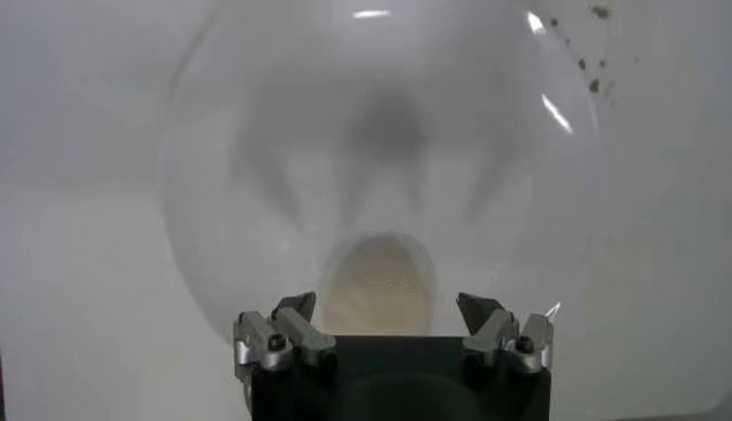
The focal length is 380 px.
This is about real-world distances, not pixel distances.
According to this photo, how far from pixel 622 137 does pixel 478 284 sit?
174 mm

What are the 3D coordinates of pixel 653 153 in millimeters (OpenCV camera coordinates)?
(242, -50, 317)

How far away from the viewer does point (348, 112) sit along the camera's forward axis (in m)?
0.276

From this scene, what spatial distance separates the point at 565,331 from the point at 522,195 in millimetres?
130

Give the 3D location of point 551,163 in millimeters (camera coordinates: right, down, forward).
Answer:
(142, -38, 291)

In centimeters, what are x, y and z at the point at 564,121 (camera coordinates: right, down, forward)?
(14.7, -6.8, 28.2)

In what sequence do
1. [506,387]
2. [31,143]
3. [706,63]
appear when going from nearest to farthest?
[506,387] < [31,143] < [706,63]

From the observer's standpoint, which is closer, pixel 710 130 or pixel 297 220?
pixel 297 220

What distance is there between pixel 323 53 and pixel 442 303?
0.210 m

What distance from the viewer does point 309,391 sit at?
0.430 feet

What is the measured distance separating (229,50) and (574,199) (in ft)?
0.914

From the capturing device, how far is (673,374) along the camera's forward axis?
345 millimetres

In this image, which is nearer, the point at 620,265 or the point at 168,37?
the point at 168,37

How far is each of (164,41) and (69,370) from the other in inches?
9.81

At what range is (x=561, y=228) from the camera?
304mm

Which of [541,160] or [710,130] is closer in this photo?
[541,160]

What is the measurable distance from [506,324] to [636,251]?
0.761 feet

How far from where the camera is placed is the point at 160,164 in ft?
0.883

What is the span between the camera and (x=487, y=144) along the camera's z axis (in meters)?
0.290

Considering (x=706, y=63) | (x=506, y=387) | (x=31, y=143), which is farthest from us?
(x=706, y=63)

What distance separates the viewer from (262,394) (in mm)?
132

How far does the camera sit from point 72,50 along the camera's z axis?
0.255 metres

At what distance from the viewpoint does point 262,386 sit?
0.135 m
